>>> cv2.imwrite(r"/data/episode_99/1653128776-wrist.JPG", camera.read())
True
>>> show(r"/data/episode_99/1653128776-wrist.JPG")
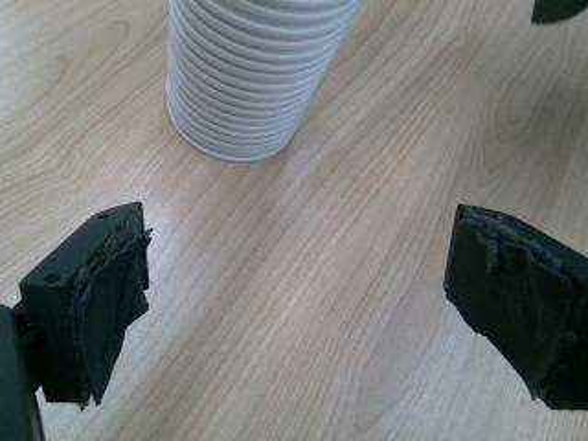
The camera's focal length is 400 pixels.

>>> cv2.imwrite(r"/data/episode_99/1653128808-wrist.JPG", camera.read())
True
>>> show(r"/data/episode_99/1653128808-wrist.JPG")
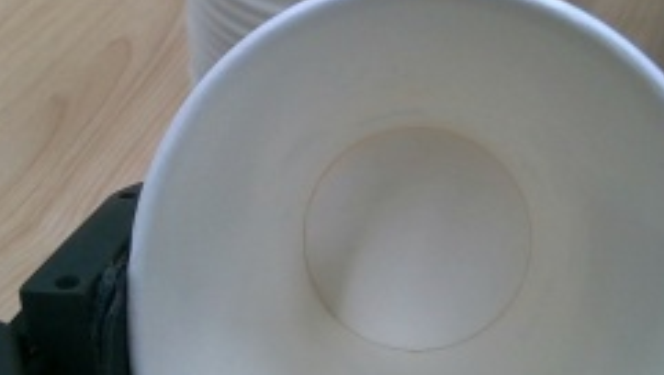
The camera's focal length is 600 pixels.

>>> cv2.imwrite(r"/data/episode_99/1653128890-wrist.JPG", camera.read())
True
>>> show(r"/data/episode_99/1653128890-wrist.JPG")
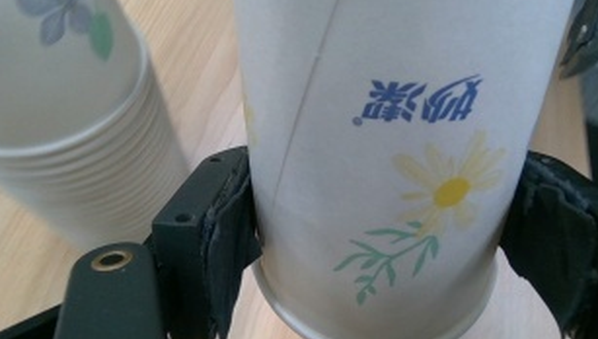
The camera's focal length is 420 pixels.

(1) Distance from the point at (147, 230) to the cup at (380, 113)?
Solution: 17.8 cm
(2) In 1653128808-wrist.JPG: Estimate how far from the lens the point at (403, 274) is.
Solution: 12.2 cm
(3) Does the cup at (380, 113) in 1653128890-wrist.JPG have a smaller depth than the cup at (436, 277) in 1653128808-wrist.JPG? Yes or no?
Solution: yes
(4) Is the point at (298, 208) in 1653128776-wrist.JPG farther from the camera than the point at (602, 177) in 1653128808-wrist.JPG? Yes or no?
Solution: yes
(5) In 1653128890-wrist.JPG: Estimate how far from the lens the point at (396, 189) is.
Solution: 7.1 cm
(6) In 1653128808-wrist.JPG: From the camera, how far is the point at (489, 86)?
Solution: 8.9 cm
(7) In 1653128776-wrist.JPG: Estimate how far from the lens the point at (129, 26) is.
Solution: 22.1 cm
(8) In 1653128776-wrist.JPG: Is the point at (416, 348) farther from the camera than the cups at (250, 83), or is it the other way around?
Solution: the point at (416, 348)
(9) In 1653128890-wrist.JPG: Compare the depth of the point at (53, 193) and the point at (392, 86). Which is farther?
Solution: the point at (53, 193)
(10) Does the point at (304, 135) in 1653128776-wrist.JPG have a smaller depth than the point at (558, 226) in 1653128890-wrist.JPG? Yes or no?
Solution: no
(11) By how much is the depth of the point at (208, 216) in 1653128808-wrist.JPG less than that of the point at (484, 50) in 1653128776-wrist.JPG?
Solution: 22.4 cm
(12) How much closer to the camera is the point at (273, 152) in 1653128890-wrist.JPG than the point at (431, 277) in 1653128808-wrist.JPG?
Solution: 4.4 cm
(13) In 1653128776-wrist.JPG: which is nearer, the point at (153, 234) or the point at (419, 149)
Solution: the point at (153, 234)
